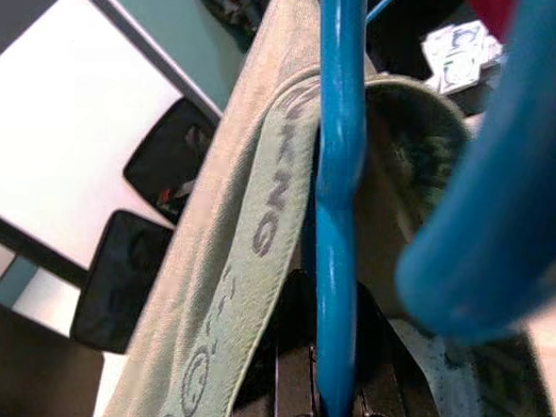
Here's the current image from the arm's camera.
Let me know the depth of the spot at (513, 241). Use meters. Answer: The z-distance from the camera to the spot at (513, 241) is 0.078 meters.
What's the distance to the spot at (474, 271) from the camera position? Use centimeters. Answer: The spot at (474, 271) has a depth from the camera of 8.3 centimeters.
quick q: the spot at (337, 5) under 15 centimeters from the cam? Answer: yes
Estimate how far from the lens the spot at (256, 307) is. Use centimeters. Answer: Seen from the camera, the spot at (256, 307) lies at a depth of 8.2 centimeters.
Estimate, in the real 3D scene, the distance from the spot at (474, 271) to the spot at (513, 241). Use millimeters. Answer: The real-world distance between the spot at (474, 271) and the spot at (513, 241) is approximately 9 millimeters.
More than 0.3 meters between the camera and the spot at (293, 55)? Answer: no
